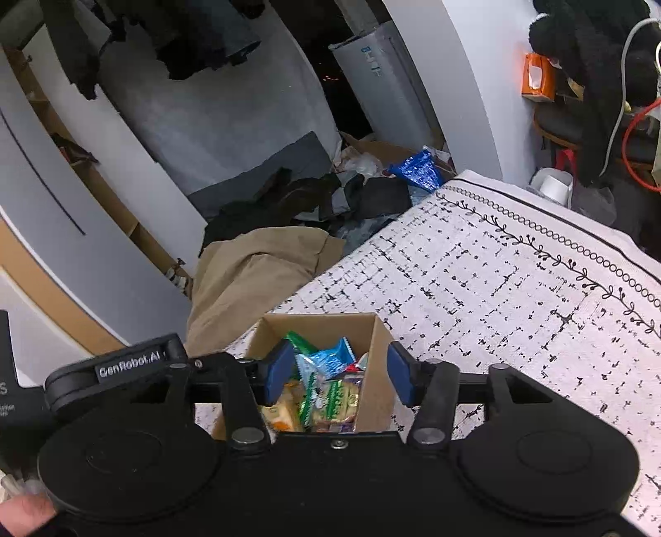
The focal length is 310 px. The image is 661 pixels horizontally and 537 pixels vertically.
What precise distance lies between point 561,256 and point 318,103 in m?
1.728

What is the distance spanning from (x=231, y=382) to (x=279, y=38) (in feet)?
6.282

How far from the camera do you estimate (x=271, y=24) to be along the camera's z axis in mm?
1314

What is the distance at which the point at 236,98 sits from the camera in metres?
1.475

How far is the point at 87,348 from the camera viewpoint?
0.748m

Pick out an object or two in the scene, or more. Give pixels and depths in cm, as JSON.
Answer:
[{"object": "blue packet", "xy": [331, 359], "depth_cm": 32.6}, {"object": "cloth", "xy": [517, 298], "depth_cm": 31.4}]

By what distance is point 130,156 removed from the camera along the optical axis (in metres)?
1.293

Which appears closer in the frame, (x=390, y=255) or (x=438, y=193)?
(x=390, y=255)

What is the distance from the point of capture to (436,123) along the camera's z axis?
1163mm

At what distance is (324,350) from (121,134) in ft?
5.409

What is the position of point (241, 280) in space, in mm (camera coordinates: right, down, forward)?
(-242, 21, 740)

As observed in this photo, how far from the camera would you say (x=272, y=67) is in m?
1.455

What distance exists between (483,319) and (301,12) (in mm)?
1949

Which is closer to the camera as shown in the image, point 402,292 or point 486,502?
point 486,502

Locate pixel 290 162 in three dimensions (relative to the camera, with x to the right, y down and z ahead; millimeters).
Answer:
(-288, -646, 1731)

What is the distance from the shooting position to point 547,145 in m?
0.683

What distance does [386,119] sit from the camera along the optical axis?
1.318 meters

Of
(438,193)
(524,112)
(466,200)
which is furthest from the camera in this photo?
(524,112)
